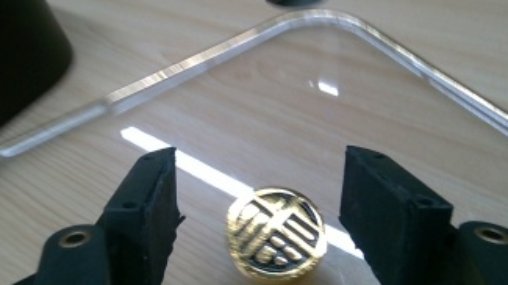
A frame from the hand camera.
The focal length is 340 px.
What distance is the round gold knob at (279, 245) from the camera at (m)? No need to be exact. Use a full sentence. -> The camera is separated from the round gold knob at (279, 245) by 0.11 meters.
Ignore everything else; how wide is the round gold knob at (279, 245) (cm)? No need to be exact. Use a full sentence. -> Measured across, the round gold knob at (279, 245) comes to 3 centimeters.
